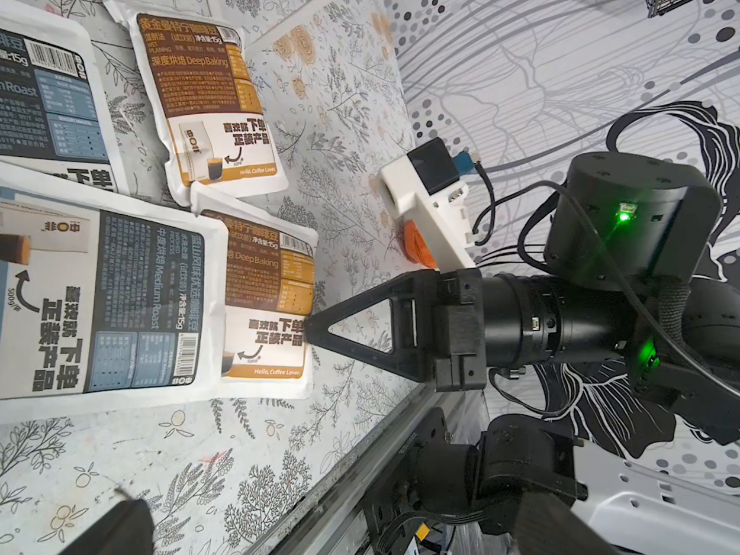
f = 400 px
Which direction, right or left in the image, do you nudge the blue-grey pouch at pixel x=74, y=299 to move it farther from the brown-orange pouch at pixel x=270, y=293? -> Left.
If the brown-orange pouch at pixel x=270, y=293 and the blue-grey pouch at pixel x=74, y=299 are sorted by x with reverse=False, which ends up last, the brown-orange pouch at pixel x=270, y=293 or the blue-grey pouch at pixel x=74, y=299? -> The brown-orange pouch.
